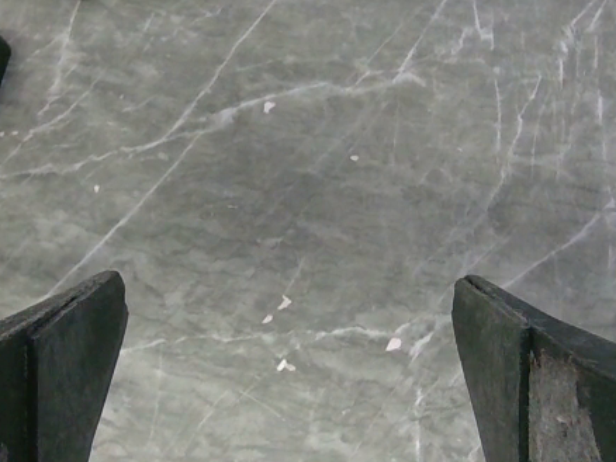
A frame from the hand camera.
The range from the camera to the spot at (x=546, y=402) is 9.6 cm.
The distance from the camera to the spot at (x=232, y=166) comes out to 40.3 cm.
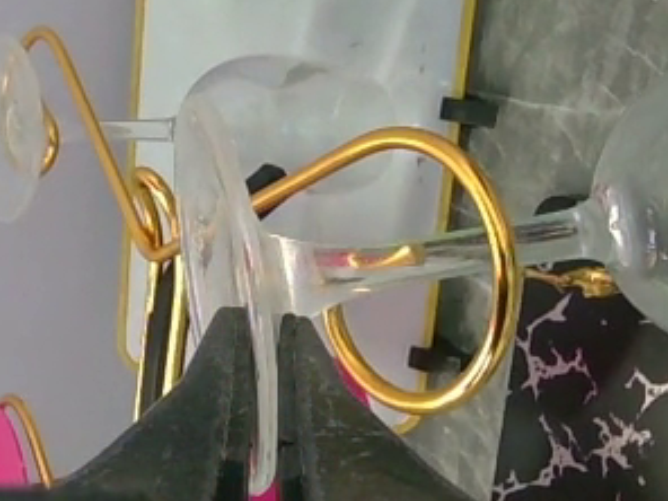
The range from the camera to the spot at (x=567, y=441) is 46.7 cm.
The distance from the camera to the spot at (x=285, y=396) comes out to 10.4 cm.
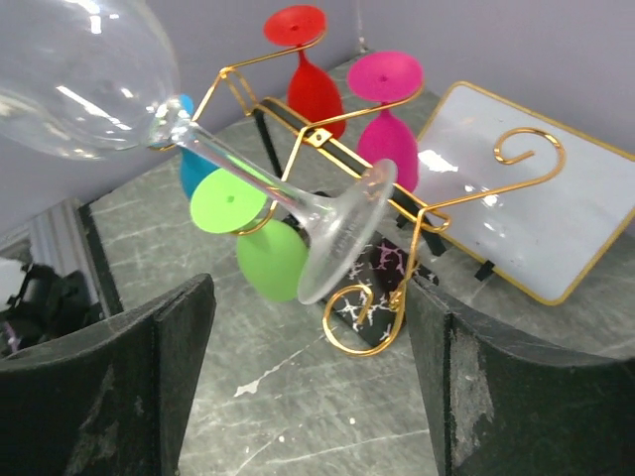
The range from the camera to the spot at (x=90, y=54) is 12.1 cm.
The distance from the camera to the spot at (x=94, y=138) comes out to 13.3 cm.
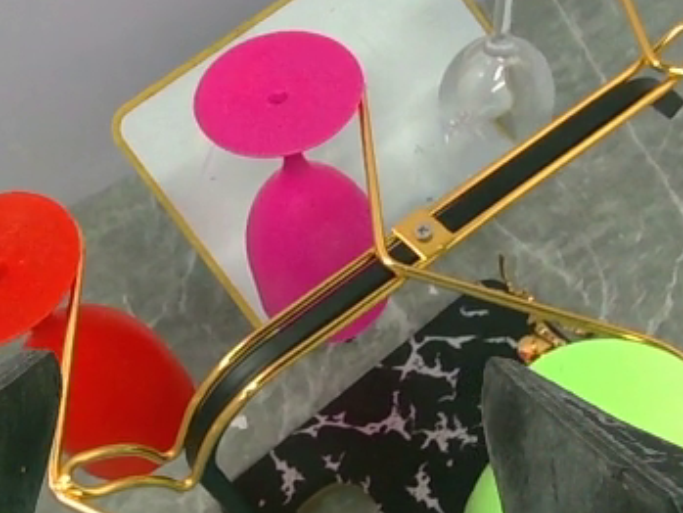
The range from the camera to the spot at (x=83, y=224) is 68.0 cm.
The distance from the camera to the spot at (x=143, y=312) comes out to 62.5 cm.
